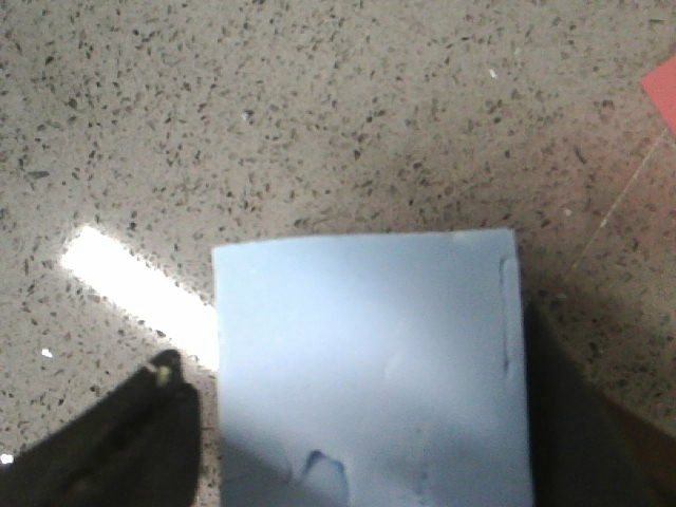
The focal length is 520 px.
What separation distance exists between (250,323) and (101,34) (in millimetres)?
122

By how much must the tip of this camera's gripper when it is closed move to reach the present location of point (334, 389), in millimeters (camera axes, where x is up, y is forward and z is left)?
(4, -17, 3)

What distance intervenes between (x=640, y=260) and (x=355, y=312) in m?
0.106

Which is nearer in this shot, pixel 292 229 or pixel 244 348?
pixel 244 348

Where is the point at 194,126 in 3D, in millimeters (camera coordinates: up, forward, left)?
(36, 166, 44)

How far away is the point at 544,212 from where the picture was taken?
0.526 ft

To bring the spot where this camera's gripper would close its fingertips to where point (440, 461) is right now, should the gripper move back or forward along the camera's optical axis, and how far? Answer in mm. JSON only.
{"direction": "back", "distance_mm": 19}

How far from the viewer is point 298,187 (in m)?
0.163

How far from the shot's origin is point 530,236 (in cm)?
16.0

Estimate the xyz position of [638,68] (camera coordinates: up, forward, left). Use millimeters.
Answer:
(54, 162, -94)

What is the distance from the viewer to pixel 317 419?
0.099 metres

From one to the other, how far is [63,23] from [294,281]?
0.130 m

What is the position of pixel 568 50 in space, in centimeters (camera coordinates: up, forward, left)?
(6.0, 16.4, -7.3)

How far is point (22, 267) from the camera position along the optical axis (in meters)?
0.164

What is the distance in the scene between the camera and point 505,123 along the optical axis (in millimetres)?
163

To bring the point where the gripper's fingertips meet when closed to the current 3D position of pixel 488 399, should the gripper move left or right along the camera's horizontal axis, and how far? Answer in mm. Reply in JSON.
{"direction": "right", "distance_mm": 26}

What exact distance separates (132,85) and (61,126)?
0.026 metres

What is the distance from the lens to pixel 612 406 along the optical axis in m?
0.085

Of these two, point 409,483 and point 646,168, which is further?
point 646,168

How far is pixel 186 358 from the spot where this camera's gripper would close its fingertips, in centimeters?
6.6

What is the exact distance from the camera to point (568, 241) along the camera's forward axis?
0.523 ft

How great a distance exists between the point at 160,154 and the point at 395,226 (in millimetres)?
78

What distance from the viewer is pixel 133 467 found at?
0.087m

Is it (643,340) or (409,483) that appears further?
(643,340)

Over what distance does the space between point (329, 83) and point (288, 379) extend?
10.1 centimetres
